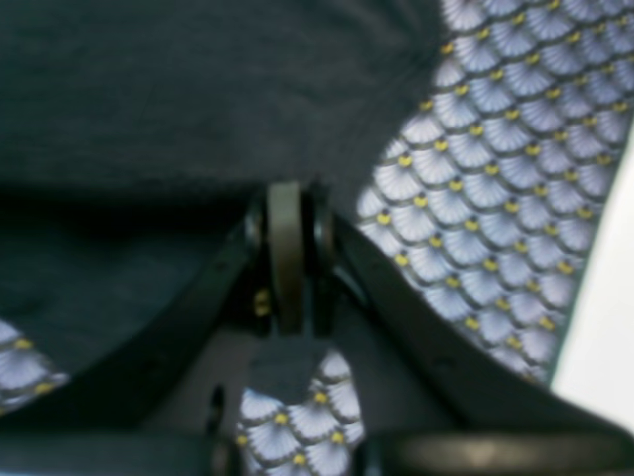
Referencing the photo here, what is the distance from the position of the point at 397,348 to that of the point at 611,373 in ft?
0.957

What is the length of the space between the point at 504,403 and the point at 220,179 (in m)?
0.188

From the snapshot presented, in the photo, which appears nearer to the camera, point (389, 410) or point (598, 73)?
point (389, 410)

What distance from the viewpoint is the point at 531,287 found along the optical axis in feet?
0.819

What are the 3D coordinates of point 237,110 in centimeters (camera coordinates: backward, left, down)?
(-21.5, 4.8, -7.7)

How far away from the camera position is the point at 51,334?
0.194m

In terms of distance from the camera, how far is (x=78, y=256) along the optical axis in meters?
0.196

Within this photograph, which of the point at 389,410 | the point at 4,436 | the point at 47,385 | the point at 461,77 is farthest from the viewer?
the point at 461,77

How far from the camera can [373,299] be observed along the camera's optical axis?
7.2 centimetres

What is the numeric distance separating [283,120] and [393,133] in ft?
0.233

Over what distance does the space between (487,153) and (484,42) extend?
2.92 inches

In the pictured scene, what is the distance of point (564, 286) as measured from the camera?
25.5cm

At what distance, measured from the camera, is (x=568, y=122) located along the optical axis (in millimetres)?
256

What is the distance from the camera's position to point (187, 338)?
60 millimetres

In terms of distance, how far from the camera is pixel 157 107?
0.206m

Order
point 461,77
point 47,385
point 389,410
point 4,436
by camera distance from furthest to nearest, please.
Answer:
point 461,77 → point 47,385 → point 389,410 → point 4,436

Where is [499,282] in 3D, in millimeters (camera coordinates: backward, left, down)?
(-245, -121, 30)

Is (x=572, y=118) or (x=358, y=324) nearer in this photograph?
(x=358, y=324)

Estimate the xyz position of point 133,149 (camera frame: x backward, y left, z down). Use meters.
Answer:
(-0.203, 0.106, -0.051)

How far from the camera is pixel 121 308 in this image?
0.648 ft

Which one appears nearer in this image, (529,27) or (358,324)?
(358,324)

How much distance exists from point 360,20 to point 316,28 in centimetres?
2.9

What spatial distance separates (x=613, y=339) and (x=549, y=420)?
0.288m
